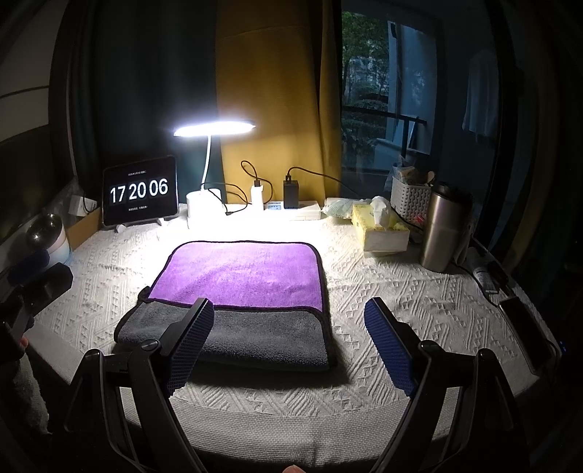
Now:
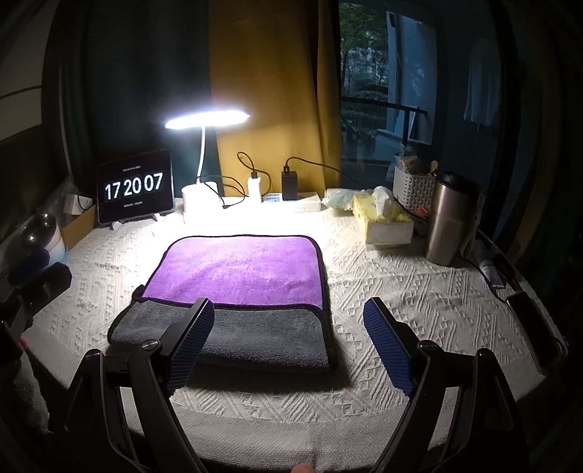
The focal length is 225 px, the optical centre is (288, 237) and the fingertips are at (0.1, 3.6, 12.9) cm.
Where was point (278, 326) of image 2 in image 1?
[280, 327]
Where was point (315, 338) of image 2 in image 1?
[315, 338]
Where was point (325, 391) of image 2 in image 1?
[325, 387]
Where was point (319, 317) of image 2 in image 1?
[319, 318]
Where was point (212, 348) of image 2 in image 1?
[218, 346]
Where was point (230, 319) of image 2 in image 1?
[235, 320]
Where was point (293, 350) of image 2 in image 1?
[295, 349]
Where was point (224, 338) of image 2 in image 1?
[229, 337]
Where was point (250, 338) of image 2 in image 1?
[254, 338]
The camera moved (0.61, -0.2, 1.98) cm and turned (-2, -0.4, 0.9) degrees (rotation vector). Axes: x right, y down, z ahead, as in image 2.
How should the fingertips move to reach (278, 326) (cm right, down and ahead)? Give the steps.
In image 1: (280, 327)
Lens distortion: small
Corrected for the turn = (280, 327) rotated by (2, 0.4, -0.9) degrees = (283, 318)
Disparity in y = 318 - 326 = -8 px, too small to triangulate
Estimated depth ≈ 26.5 cm
Right of the camera ≈ -1.3 cm
Down from the camera ≈ 11.1 cm
Offset = (right, down, depth) - fingertips = (-1.3, 11.1, 26.5) - (0.1, 3.6, 12.9) = (-1.4, 7.5, 13.6) cm
Between the fingers? no
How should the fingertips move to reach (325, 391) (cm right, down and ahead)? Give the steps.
In image 1: (325, 387)
Lens distortion: large, but it has little effect on this depth
Corrected for the turn = (325, 387) rotated by (2, 0.4, -0.9) degrees = (328, 375)
Disparity in y = 375 - 391 = -16 px
Pixels from centre = 375 - 237 = 138 px
Depth = (focal length × move down - pixels from centre × move ahead) / disparity = (225 × (-0.2) - 138 × 1.98) / (-16) = (-45 - 273.24) / (-16) = -318.24 / (-16) = 19.9 cm
Right of the camera ≈ 4.0 cm
Down from the camera ≈ 16.6 cm
Offset = (right, down, depth) - fingertips = (4.0, 16.6, 19.9) - (0.1, 3.6, 12.9) = (3.9, 13.0, 7.0) cm
Between the fingers? no
